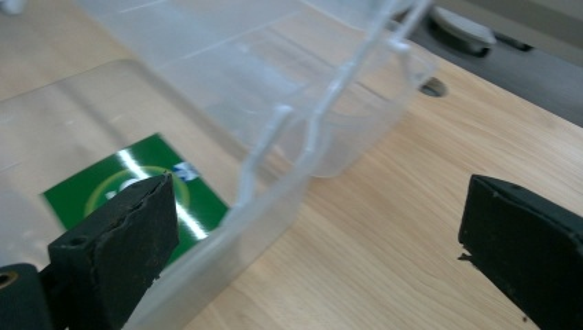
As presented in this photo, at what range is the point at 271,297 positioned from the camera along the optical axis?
0.225 m

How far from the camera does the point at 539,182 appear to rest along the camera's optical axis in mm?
332

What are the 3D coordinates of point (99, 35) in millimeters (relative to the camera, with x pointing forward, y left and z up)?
(405, 261, 177)

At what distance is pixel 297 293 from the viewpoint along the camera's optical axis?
0.229 meters

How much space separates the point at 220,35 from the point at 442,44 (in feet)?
5.118

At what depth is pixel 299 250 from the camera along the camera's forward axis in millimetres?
250

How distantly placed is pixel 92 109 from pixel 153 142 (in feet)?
0.283

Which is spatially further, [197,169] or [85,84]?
[85,84]

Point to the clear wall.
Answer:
(289,171)

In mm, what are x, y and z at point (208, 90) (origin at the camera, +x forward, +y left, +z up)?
(362, 100, 90)

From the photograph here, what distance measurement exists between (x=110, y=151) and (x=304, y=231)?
0.205 metres

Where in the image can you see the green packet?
(91, 183)

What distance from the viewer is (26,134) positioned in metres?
0.294

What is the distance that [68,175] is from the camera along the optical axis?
0.892ft

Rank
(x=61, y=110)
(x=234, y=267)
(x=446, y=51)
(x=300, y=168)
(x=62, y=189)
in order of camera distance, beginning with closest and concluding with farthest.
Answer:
(x=300, y=168) < (x=234, y=267) < (x=62, y=189) < (x=61, y=110) < (x=446, y=51)

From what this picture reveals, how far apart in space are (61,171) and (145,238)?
0.267 meters

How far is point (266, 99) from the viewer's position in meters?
0.365

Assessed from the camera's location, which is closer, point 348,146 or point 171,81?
point 348,146

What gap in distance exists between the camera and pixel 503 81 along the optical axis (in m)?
1.455
